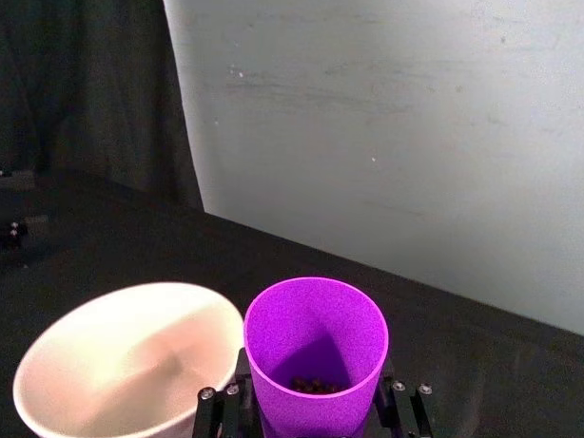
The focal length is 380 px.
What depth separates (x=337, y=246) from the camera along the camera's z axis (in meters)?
0.838

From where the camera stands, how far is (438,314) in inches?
14.55

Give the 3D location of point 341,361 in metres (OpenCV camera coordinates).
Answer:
(0.022, 0.062, 0.163)

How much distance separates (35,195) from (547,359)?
0.763m

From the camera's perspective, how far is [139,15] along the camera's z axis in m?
0.771

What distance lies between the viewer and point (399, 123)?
662 mm

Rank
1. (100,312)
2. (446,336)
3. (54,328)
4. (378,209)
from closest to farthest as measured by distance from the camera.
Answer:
(54,328) < (100,312) < (446,336) < (378,209)

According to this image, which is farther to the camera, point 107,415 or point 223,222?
point 223,222

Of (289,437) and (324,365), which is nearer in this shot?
(289,437)

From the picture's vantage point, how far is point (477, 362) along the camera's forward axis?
316 mm

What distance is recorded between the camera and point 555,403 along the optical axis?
281mm

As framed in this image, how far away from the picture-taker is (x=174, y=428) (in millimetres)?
182

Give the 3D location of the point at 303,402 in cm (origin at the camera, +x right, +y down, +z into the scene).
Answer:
(0.4, 5.7, 11.5)

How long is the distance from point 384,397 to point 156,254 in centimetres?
40.0

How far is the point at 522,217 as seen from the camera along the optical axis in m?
0.607

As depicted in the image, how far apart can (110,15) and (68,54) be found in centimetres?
12.0

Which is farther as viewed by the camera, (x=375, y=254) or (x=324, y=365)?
(x=375, y=254)

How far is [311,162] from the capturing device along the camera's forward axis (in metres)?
0.794

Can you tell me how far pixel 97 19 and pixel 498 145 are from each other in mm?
805

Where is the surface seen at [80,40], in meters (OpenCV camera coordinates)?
(-0.439, -0.371, 0.766)

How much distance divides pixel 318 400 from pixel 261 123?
0.768 metres

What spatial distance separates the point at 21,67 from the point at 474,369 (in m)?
0.902

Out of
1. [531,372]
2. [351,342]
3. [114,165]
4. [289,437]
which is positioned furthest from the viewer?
[114,165]
